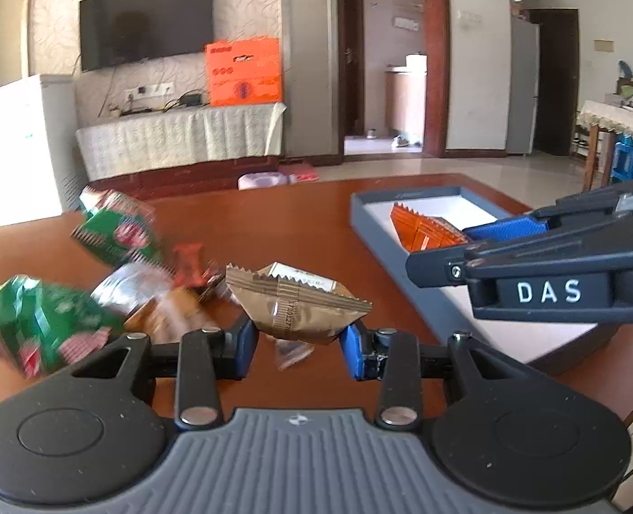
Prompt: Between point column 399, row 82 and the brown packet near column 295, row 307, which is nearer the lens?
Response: the brown packet near column 295, row 307

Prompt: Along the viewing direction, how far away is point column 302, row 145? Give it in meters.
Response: 2.37 metres

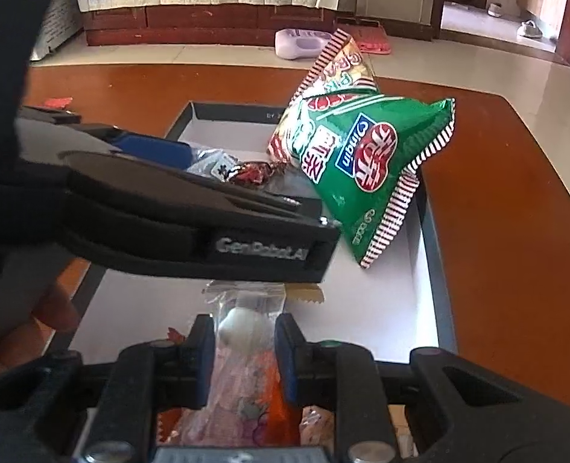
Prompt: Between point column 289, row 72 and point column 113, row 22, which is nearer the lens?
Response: point column 289, row 72

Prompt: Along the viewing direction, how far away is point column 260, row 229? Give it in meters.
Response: 0.13 metres

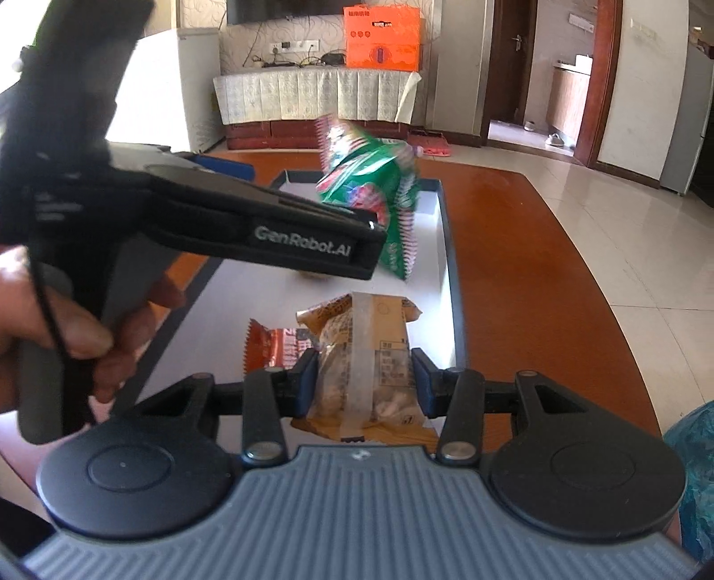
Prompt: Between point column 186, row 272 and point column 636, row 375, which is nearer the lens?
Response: point column 636, row 375

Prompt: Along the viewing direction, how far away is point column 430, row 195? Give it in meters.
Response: 0.33 metres

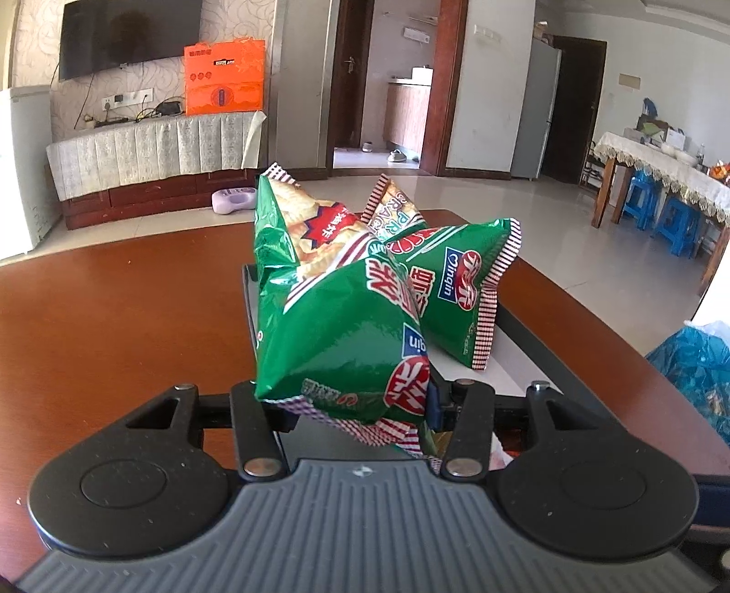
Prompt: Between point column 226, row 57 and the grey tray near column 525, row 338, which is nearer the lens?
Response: the grey tray near column 525, row 338

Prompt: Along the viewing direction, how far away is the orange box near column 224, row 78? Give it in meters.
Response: 1.34 metres

